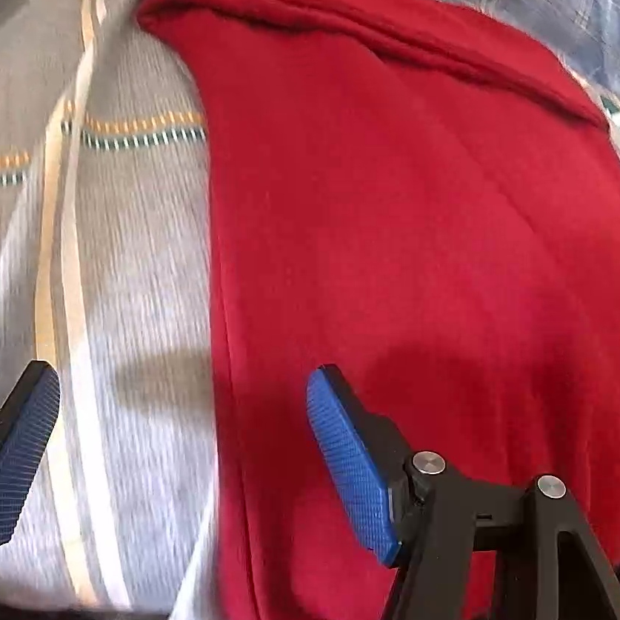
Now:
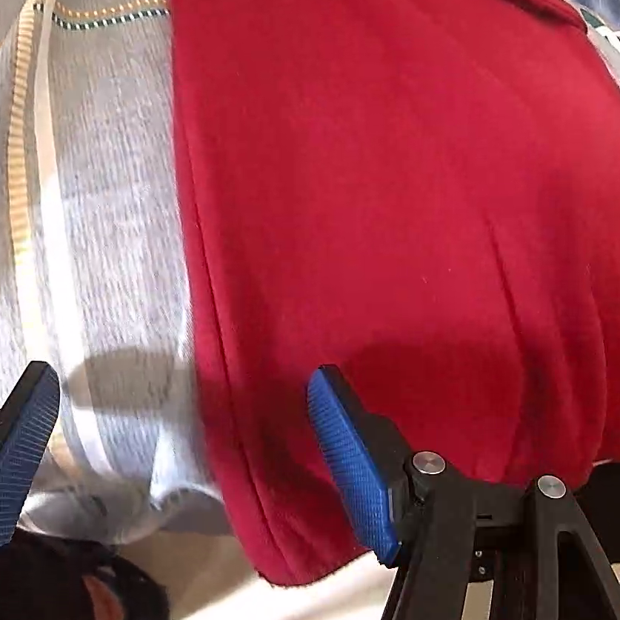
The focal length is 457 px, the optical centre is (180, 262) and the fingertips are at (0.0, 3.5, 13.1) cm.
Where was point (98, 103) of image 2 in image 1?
[129, 251]
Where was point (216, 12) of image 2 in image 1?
[252, 131]
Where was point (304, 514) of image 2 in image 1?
out of view
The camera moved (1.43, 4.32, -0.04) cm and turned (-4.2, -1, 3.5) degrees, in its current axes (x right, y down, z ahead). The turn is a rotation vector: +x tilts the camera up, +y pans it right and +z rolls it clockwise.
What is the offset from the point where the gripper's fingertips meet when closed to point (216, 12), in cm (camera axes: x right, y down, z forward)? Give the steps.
Match in image 1: (252, 131)
Lens distortion: too large to triangulate
Depth ≈ 16.3 cm
Right of the camera ≈ 1.4 cm
Down from the camera ≈ -10.0 cm
Offset = (right, down, depth) - fingertips = (1.4, -10.0, 16.3) - (0.0, 3.5, 13.1) = (1.4, -13.5, 3.2) cm
Between the fingers? no
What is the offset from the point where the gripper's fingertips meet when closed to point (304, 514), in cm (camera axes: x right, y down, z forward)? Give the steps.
Match in image 1: out of view, so can't triangulate
Depth ≈ 11.6 cm
Right of the camera ≈ 3.6 cm
Down from the camera ≈ 7.4 cm
Offset = (right, down, depth) - fingertips = (3.6, 7.4, 11.6) - (0.0, 3.5, 13.1) = (3.6, 3.9, -1.5) cm
Between the fingers? no
